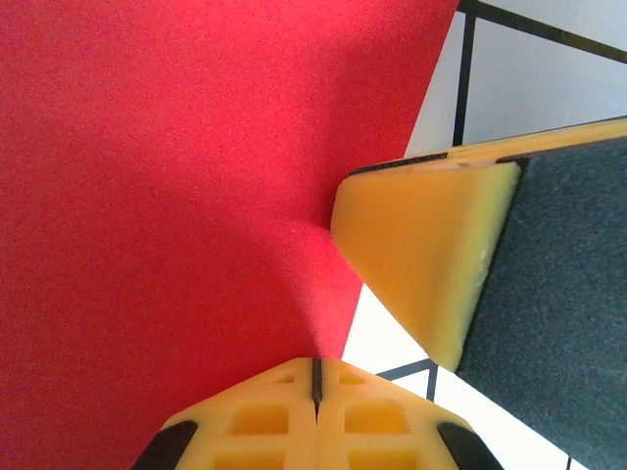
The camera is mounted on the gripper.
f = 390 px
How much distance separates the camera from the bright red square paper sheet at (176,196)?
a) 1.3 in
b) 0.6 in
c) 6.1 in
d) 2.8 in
d) 2.8 in
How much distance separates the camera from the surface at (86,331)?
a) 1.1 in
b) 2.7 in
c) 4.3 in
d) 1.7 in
b) 2.7 in
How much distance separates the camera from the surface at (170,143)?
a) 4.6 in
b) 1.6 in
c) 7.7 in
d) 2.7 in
d) 2.7 in
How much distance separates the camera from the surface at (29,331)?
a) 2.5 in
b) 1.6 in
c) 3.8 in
a) 2.5 in
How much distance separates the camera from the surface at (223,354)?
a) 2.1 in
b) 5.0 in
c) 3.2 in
c) 3.2 in
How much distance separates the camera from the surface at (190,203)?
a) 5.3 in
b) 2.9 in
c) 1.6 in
b) 2.9 in
